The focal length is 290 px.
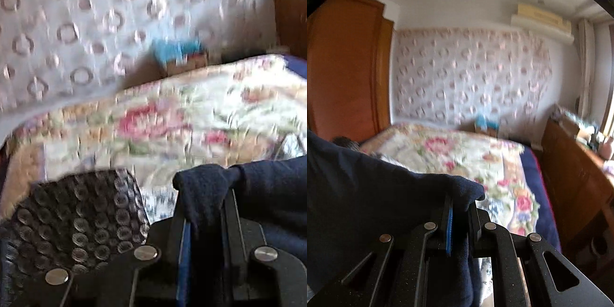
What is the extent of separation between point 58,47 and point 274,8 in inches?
64.06

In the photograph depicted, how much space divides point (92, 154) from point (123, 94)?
457mm

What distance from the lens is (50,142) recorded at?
1.111 metres

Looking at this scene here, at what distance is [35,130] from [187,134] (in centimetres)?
68.1

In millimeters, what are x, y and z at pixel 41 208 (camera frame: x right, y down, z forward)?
(-127, 62, 307)

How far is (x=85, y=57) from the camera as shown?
1.848 metres

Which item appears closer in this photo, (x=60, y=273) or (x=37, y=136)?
(x=60, y=273)

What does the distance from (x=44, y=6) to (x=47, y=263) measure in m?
1.799

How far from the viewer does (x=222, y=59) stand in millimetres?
1900

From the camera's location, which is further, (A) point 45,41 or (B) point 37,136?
(A) point 45,41

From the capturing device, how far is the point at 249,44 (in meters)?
2.013

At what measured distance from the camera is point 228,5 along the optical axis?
6.012 ft

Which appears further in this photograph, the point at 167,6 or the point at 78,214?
the point at 167,6

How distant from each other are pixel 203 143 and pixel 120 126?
1.155ft

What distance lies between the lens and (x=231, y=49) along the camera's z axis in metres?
2.009

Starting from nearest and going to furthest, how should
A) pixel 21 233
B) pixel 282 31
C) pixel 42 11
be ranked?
pixel 21 233 → pixel 42 11 → pixel 282 31

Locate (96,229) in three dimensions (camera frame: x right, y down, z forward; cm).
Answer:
(-6.1, 7.8, 29.2)

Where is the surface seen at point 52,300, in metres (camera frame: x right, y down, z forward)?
(-0.027, 0.037, 0.065)

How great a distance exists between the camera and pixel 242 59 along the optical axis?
6.191ft

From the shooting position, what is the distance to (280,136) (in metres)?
0.848

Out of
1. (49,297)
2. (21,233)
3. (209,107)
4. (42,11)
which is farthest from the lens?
(42,11)

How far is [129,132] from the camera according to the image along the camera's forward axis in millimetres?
1056

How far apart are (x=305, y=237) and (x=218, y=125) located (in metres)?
0.862
